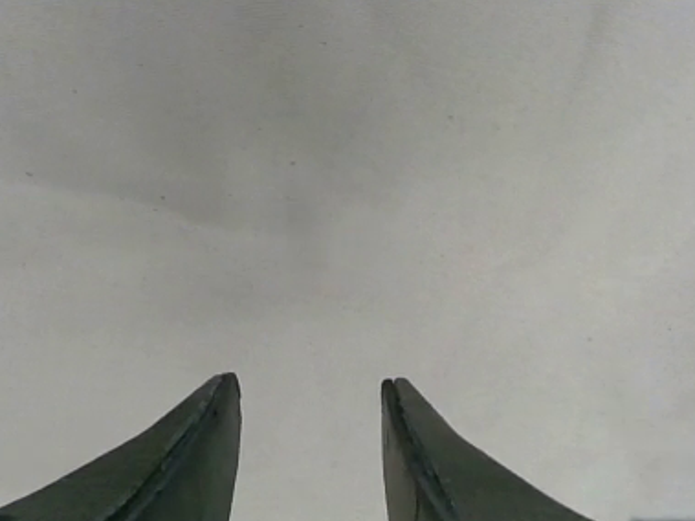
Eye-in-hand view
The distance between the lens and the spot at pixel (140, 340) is 7.5 inches.
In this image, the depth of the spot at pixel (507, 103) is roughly 6.7 inches.
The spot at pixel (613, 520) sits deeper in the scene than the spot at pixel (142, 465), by 8.9 inches.
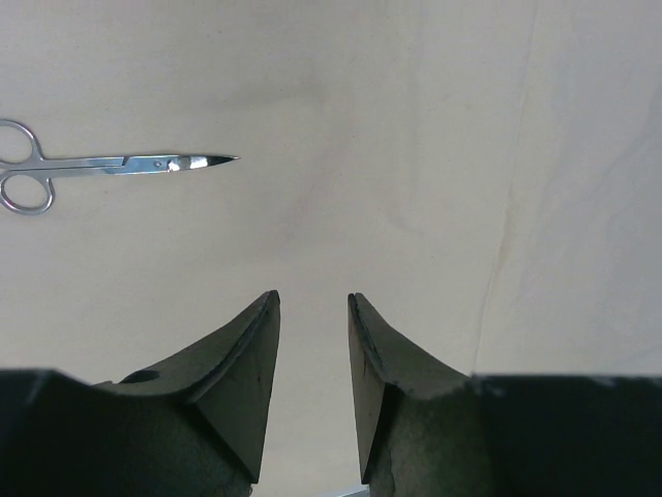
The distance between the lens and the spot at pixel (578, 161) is 12.5 inches.
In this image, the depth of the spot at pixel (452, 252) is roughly 12.9 inches.
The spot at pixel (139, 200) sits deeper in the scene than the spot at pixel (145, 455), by 7.9 inches.
